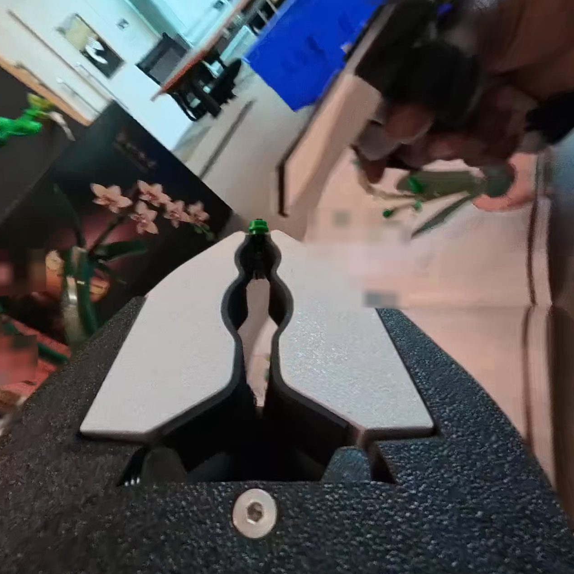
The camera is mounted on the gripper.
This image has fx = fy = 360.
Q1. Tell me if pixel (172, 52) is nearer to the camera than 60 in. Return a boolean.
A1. False

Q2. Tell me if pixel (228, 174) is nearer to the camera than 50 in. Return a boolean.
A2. True

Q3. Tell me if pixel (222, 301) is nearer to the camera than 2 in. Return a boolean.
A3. False

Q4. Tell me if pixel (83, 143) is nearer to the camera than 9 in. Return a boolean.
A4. False

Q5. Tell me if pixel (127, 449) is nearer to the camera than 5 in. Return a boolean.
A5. True

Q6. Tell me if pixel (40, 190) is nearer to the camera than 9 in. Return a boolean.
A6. False

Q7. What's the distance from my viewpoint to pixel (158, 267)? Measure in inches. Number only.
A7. 15.5

